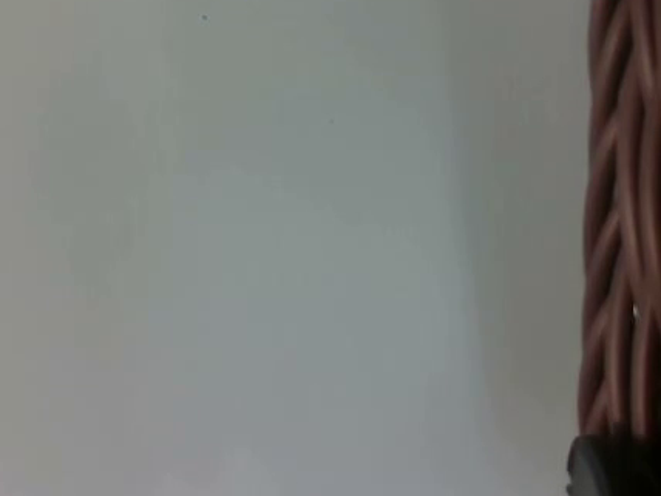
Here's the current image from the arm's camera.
how about the spot at pixel <431, 98>, is it farther than 40 cm from the camera
Reply YES or NO.
=> NO.
Would you say the spot at pixel <312, 84> lies more than 10 cm from where the camera is? Reply YES or NO.
=> YES.
quick q: the spot at pixel <425, 414> farther from cam than the spot at pixel <88, 23>? Reply YES or NO.
=> YES.
From this vantage point, how far off is the spot at pixel <2, 455>?
=> 23.4 cm.
Along the viewing direction, how far away is the spot at pixel <196, 473>?
=> 25.5 cm.
Along the viewing direction, how far away is the spot at pixel <371, 288>?
=> 26.8 cm.
